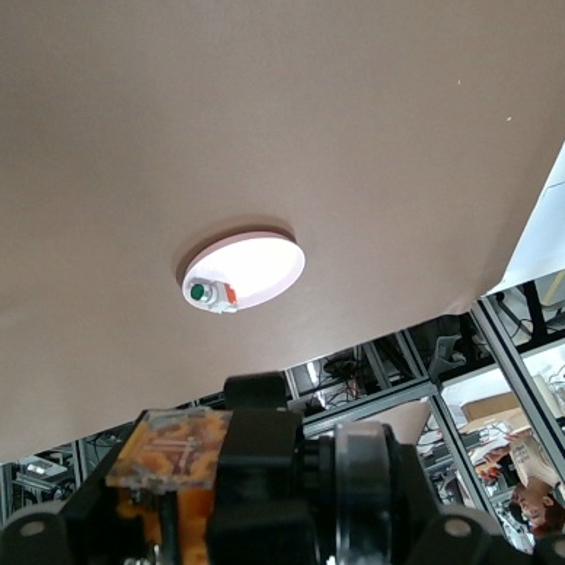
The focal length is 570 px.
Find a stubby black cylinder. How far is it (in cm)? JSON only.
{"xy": [361, 497], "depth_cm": 12.1}
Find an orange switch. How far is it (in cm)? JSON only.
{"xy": [176, 475], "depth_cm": 12.2}
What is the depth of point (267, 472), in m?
0.122
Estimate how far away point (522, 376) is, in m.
1.144
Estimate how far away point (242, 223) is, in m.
0.733
